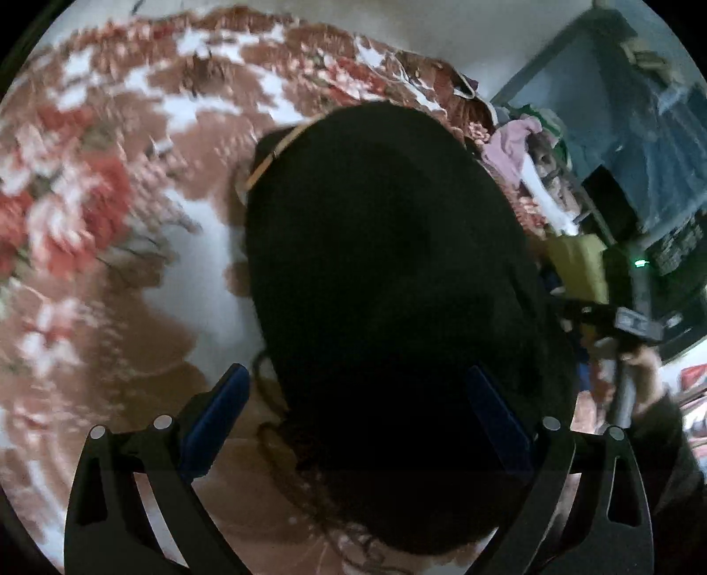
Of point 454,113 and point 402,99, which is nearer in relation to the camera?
point 402,99

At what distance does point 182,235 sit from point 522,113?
1.250m

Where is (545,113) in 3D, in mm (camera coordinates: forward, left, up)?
(906, -947, 912)

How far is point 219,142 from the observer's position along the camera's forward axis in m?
0.242

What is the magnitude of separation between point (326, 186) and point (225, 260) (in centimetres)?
10.8

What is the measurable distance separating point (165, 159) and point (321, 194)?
0.658 feet

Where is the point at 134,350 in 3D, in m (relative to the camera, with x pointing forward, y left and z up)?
(0.131, 0.147, -0.038)

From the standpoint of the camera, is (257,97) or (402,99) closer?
(257,97)

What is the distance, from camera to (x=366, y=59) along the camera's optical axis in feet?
1.722

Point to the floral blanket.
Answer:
(89, 212)

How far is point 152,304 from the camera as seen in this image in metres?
0.151

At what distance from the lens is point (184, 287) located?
169mm

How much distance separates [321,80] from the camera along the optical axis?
1.412 ft

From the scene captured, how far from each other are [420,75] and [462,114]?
0.645ft

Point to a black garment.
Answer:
[384, 274]

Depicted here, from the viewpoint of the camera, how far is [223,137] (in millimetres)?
247

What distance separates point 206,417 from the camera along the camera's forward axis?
71 mm

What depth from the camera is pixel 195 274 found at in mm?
178

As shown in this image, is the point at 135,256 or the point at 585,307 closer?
the point at 135,256

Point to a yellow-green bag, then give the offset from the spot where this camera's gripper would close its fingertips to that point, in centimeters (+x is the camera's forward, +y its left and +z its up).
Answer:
(579, 265), offset (29.1, -45.5, 9.2)
